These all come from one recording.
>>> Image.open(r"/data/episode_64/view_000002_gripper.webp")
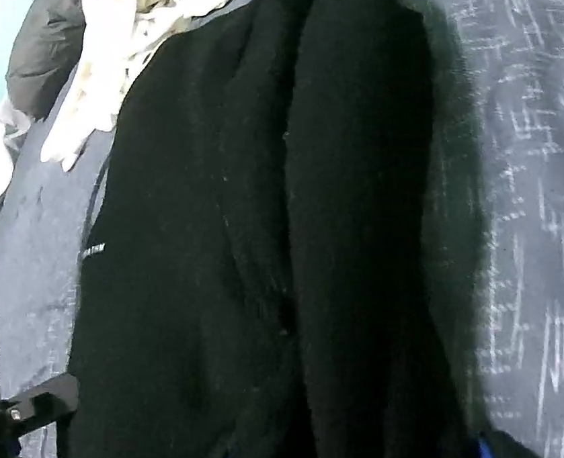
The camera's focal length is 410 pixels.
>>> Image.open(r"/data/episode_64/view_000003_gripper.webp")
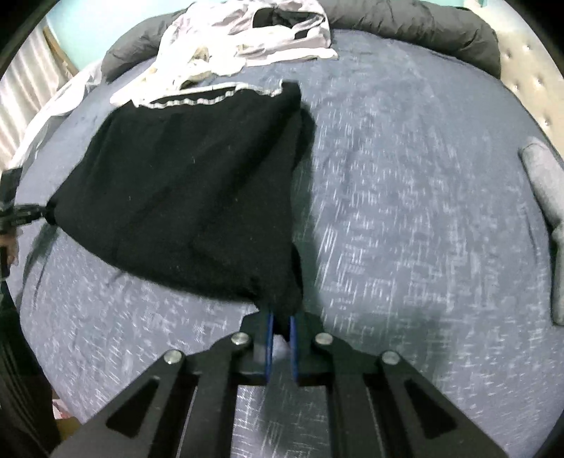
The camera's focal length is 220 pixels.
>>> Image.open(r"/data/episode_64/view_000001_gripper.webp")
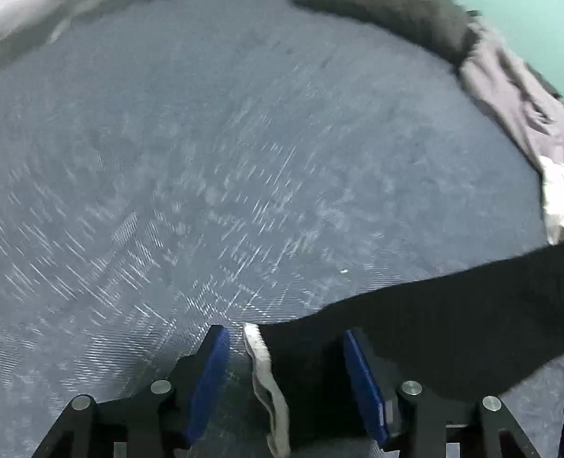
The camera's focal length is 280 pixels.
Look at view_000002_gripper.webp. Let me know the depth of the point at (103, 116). It's 392 mm away.
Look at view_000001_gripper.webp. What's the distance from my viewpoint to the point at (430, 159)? Estimated at 270 mm.
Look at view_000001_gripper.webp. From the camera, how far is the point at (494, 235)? I'd say 237 mm.
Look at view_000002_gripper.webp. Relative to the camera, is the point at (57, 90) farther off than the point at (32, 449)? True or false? True.
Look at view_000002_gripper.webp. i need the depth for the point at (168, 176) Close to 184 mm.
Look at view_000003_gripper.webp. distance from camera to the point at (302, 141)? Somewhere near 215 mm.
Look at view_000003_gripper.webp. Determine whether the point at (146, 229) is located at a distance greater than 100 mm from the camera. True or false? True.
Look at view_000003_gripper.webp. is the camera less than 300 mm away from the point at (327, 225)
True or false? True.
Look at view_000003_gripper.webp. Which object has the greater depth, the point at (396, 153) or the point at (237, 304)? The point at (396, 153) is deeper.
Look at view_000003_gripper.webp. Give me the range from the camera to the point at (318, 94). I'd estimate 254 mm.
